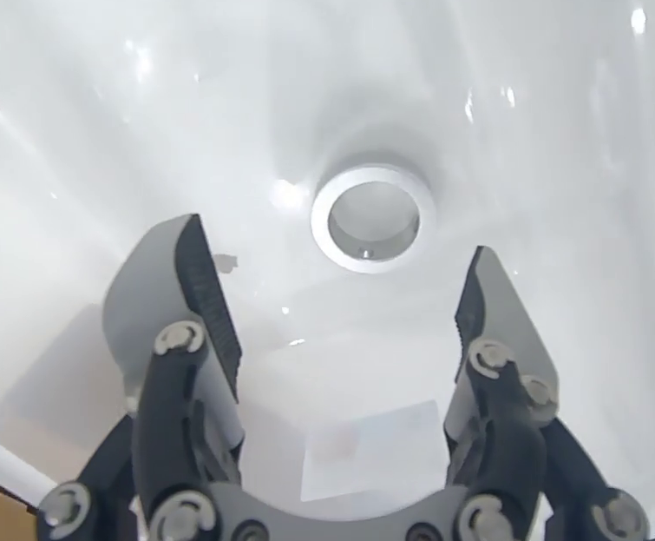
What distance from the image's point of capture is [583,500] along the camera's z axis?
0.242 feet

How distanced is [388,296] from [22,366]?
0.24 metres

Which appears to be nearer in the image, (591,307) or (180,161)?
(180,161)

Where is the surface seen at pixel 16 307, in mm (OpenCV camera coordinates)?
(-180, 22, 230)

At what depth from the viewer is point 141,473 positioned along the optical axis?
0.07 m

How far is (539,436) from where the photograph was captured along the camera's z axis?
7.9cm

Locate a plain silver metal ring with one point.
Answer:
(371, 217)

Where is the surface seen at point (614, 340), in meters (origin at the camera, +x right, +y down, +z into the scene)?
(0.148, 0.036, 0.215)

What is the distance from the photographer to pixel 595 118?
0.489ft

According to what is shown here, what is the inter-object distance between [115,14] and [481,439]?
6.70 inches

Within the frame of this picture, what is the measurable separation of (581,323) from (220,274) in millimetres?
179

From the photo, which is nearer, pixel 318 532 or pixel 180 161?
pixel 318 532

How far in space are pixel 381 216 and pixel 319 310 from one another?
0.196 feet

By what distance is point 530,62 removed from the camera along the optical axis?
0.14 metres

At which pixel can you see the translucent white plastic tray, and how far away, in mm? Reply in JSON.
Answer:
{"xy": [27, 10], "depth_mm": 138}

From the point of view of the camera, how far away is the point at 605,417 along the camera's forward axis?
0.25m

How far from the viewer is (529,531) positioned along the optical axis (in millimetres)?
64

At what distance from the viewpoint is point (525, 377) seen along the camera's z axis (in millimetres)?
93
